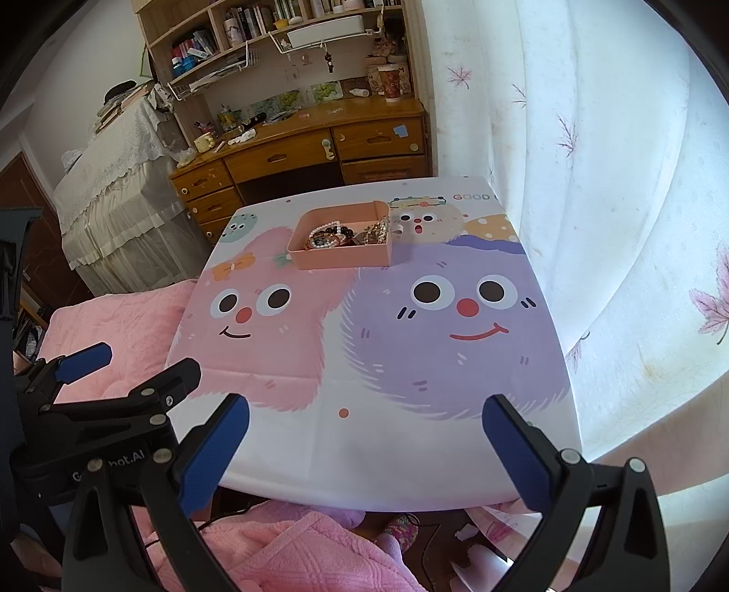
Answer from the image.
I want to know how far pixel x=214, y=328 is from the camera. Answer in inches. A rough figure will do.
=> approximately 18 inches
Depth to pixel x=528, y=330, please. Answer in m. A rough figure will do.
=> approximately 0.35 metres
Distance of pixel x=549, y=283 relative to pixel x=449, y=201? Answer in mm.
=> approximately 289 millimetres
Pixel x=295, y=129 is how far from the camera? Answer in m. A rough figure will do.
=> approximately 0.93 metres
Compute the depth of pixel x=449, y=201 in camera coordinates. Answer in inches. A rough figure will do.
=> approximately 22 inches
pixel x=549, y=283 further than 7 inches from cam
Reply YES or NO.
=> YES
